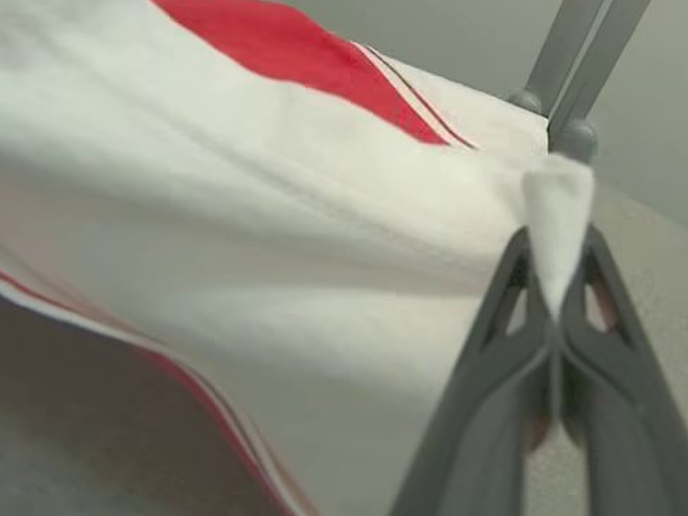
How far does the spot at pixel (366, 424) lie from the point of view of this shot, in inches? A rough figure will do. 5
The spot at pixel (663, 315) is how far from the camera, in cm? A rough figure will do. 34
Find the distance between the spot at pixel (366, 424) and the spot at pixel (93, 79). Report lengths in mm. 80
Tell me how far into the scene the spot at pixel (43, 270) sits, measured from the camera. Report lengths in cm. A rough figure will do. 16
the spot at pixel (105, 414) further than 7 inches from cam Yep.
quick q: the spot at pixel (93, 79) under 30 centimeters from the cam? Yep.
